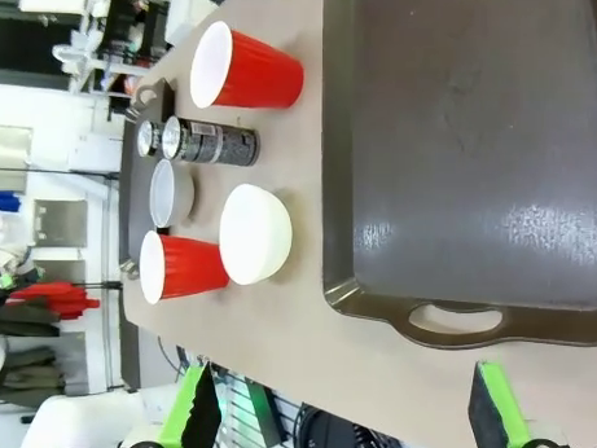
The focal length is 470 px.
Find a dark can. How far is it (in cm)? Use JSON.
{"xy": [192, 141], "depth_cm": 53.3}
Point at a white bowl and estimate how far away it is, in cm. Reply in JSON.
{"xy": [255, 223], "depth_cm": 51.7}
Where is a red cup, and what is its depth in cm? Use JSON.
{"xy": [237, 70], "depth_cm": 45.6}
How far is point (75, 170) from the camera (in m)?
3.709
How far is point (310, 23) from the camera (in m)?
0.516
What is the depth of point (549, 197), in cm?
30.2
